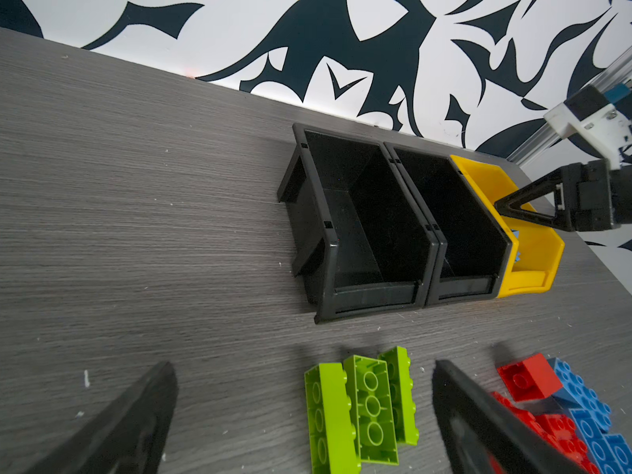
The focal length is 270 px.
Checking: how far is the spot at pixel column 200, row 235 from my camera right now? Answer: About 24.8 centimetres.
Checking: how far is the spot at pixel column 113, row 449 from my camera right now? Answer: About 6.6 centimetres.
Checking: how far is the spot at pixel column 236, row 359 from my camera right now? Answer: About 20.5 centimetres.
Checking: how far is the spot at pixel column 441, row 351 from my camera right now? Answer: About 29.5 centimetres.
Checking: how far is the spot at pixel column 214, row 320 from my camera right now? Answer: About 21.3 centimetres.
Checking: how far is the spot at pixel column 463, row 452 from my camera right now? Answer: About 8.4 centimetres.
